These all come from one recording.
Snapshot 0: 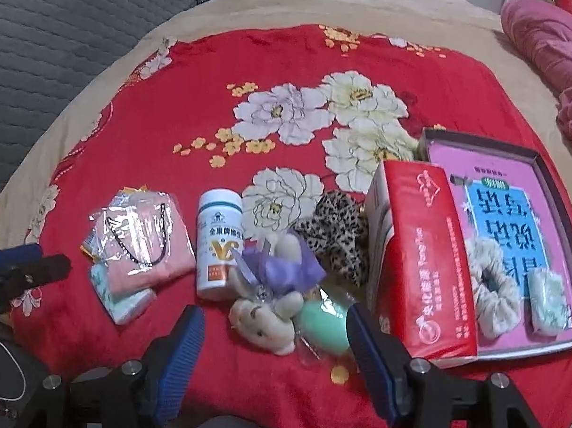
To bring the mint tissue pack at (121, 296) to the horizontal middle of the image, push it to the right.
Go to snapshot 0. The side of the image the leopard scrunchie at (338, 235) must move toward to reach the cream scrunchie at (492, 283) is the right.
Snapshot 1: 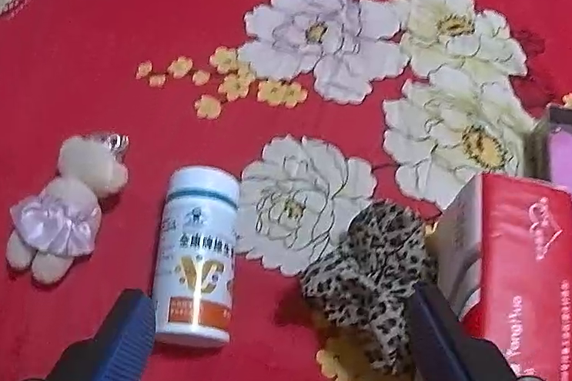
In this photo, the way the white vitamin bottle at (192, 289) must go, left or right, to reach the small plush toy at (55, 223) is left.
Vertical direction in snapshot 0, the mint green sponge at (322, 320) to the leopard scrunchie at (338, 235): up.
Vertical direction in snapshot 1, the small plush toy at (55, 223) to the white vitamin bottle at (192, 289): down.
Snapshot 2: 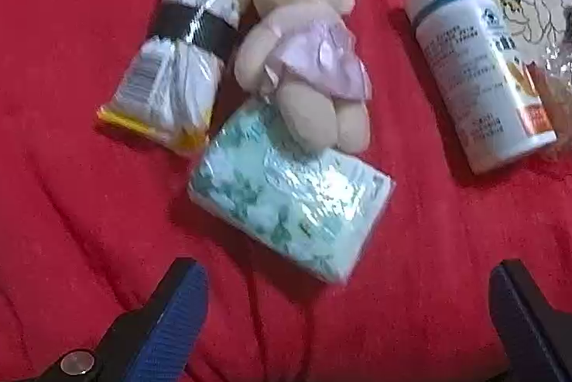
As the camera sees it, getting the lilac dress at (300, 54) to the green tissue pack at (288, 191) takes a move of 0 centimetres left, 6 centimetres down and 0 centimetres back.
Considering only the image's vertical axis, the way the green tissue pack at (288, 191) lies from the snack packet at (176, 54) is down.
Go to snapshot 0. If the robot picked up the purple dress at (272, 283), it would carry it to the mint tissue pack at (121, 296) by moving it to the left in the frame.
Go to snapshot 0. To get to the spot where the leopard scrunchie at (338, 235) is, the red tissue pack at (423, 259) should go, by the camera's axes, 6 centimetres left, 2 centimetres up and 5 centimetres forward.
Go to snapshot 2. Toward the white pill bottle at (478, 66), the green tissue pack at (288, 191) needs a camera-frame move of 9 centimetres right, 6 centimetres up and 4 centimetres forward.
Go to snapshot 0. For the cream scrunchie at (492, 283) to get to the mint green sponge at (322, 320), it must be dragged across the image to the left.
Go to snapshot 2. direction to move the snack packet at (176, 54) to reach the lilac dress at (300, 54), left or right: right
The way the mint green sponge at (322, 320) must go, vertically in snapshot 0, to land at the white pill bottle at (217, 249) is up.
